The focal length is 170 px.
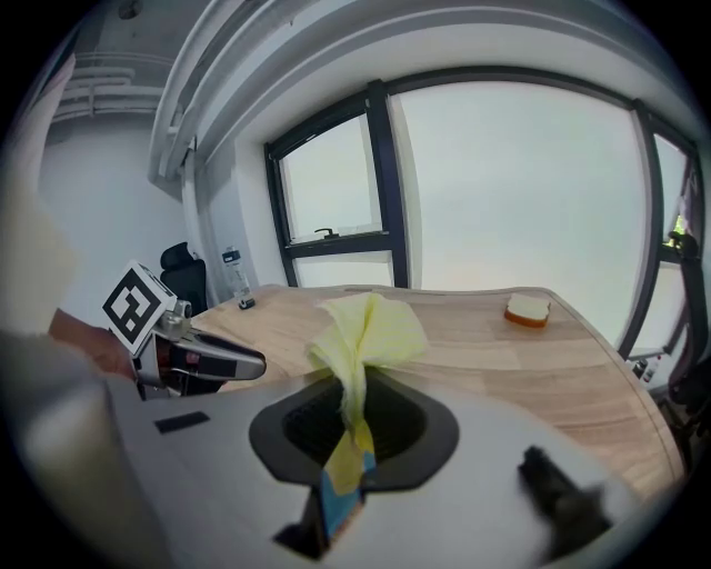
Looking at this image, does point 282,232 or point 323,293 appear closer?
point 323,293

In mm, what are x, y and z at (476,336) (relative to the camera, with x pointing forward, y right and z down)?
(287, 232, 104)

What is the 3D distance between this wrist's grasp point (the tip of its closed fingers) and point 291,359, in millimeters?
259

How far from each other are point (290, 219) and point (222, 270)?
0.921 metres

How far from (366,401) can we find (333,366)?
1.24 inches

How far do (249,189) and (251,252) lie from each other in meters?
0.453

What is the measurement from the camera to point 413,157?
0.722m

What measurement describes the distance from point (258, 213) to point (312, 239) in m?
0.440

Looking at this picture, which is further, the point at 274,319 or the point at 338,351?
the point at 274,319

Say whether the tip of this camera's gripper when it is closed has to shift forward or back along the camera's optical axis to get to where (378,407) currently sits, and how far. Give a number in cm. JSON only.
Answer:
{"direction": "back", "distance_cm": 2.7}

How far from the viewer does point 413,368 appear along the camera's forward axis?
0.249 meters

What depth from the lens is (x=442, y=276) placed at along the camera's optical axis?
2.850ft

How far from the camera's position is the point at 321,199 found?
103.3cm

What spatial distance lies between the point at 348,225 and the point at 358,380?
102.6 cm

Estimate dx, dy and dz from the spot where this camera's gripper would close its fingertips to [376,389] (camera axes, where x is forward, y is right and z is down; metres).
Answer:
(-0.024, 0.016, 0.004)

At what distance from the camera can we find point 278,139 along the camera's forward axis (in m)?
0.956

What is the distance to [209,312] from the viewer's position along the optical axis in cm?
62.4

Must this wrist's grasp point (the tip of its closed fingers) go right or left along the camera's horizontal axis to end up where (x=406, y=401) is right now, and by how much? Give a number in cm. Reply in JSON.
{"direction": "right", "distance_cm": 2.7}

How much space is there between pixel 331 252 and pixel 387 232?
0.401 m

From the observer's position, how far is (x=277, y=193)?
3.628 ft

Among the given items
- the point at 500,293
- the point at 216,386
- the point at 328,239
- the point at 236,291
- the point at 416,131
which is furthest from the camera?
the point at 328,239

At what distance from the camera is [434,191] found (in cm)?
74.4

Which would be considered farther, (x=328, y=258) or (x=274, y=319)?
(x=328, y=258)

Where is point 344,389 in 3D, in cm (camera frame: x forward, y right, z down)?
(8.4, -0.8, 5.8)

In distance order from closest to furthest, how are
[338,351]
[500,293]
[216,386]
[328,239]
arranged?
[338,351] < [216,386] < [500,293] < [328,239]

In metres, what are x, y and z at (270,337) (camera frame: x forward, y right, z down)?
(0.394, -0.229, 0.138)

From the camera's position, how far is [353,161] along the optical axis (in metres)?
0.850
